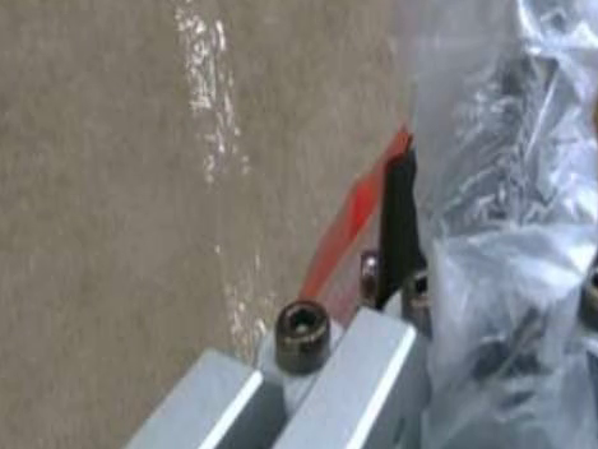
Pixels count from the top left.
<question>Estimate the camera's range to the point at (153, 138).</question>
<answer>53.4 cm</answer>
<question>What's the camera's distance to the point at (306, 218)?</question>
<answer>55.7 cm</answer>
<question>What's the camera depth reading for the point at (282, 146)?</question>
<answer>56.7 cm</answer>
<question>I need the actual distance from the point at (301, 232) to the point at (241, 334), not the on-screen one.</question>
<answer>8.4 cm</answer>
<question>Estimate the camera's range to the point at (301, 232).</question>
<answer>55.2 cm</answer>
